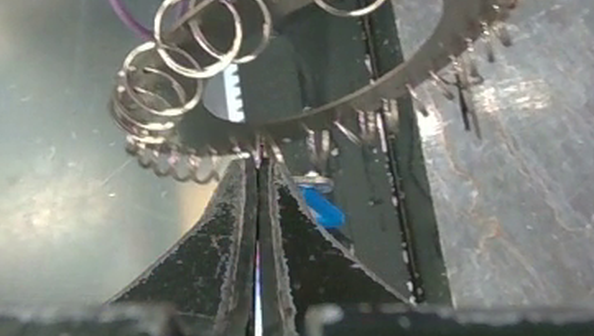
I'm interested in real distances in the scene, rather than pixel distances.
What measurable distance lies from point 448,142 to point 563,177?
8.4 cm

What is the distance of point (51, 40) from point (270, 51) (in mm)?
239

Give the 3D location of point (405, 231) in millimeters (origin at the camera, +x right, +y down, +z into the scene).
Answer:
(82, 47, 549)

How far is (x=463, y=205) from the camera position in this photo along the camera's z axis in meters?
0.54

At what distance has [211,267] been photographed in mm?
91

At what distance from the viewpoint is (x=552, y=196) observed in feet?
1.69

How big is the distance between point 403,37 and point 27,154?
37.3cm

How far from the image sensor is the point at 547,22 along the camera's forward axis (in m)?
0.53

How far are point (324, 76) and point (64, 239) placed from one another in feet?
0.91

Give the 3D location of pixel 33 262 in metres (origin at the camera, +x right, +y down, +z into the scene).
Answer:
(-0.240, 0.086, 0.649)

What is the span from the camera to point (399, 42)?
22.41 inches

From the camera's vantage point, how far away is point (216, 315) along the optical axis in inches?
2.98

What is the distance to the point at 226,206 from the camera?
115 mm

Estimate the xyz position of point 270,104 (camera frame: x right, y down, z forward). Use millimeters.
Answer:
(-22, -54, 594)

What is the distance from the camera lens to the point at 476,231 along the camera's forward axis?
52.9cm

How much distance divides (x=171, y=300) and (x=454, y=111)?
49.0 cm

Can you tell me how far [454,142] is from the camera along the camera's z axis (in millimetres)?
543

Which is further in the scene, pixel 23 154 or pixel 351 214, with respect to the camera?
pixel 23 154

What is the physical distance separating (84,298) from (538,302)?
37.1cm
